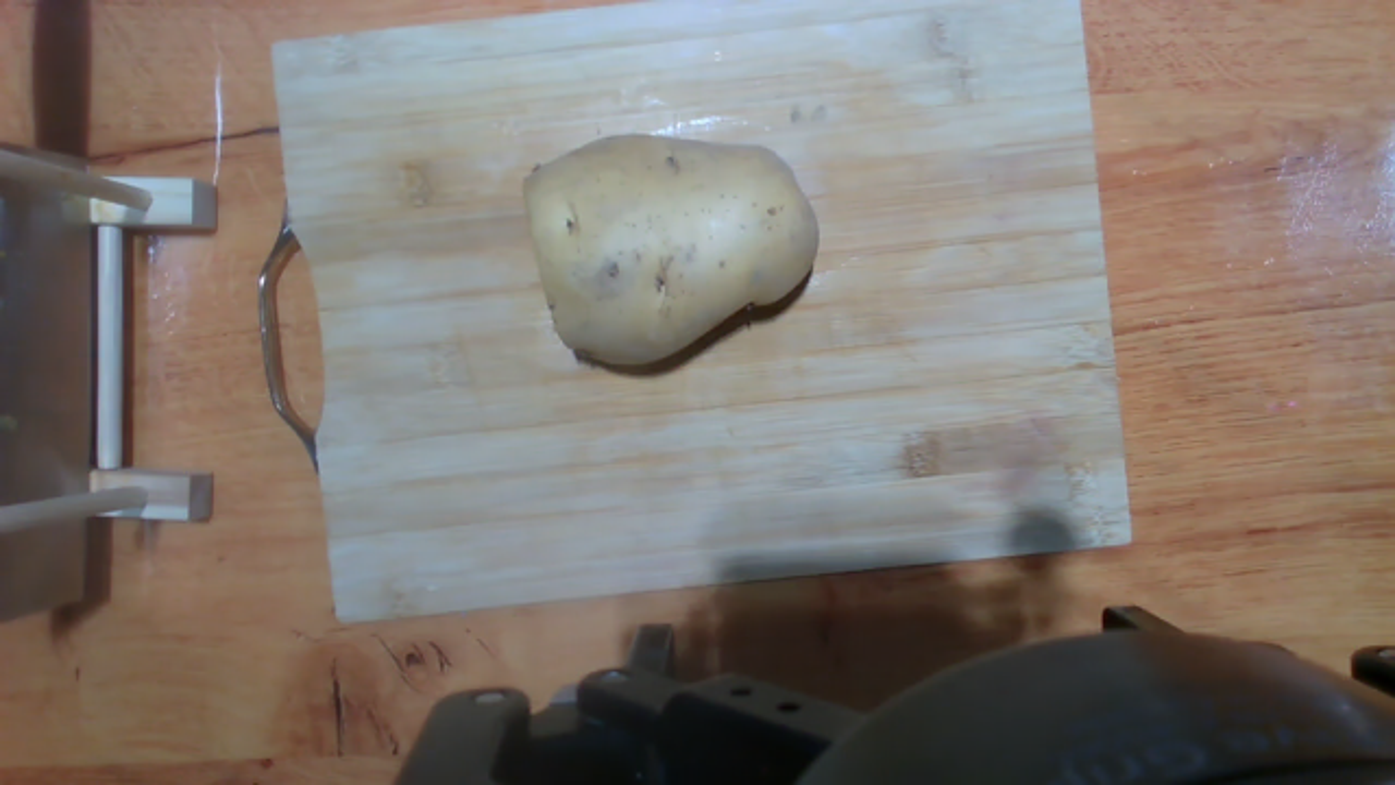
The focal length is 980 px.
How far does the board at pixel x=883, y=435 lie from the point of view of this shot? Report lengths in m. Return JSON.
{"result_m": 0.411}
Width of the potato at pixel x=670, y=219 please. Report lengths in m. Return JSON.
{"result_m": 0.098}
What distance is the potato at pixel x=670, y=219 from the camera at? Report lengths in m. Return JSON.
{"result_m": 0.348}
